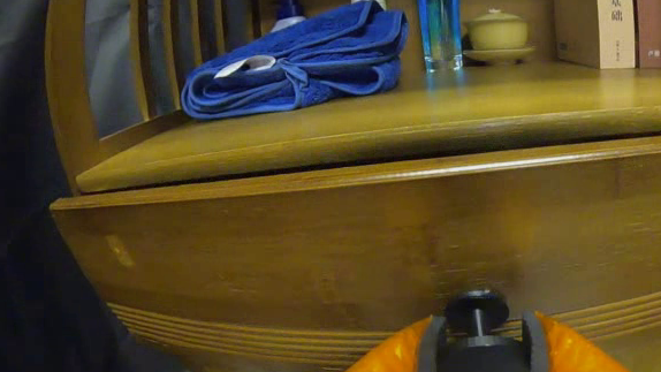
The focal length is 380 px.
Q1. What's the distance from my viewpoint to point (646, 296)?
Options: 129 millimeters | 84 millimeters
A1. 129 millimeters

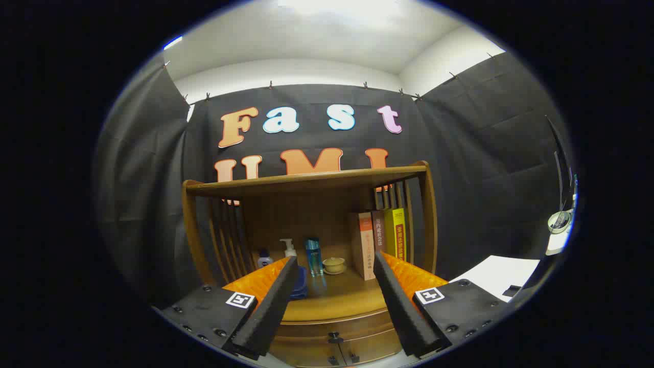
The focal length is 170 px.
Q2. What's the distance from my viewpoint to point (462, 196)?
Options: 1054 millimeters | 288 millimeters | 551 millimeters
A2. 1054 millimeters

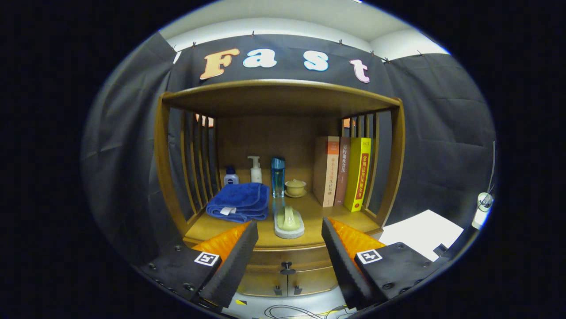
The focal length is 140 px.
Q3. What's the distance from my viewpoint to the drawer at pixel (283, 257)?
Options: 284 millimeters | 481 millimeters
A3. 284 millimeters

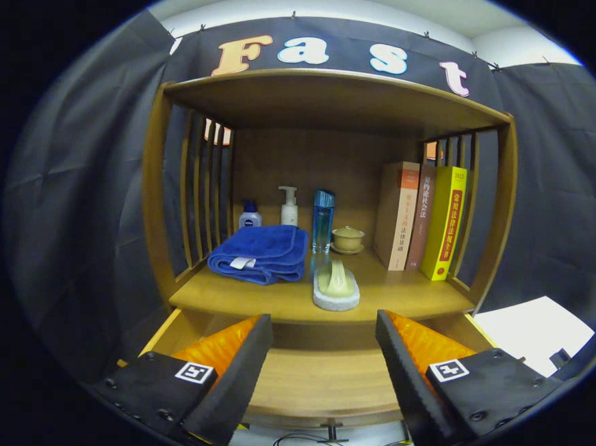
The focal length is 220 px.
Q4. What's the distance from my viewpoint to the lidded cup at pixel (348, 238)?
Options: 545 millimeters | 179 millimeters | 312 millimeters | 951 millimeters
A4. 545 millimeters

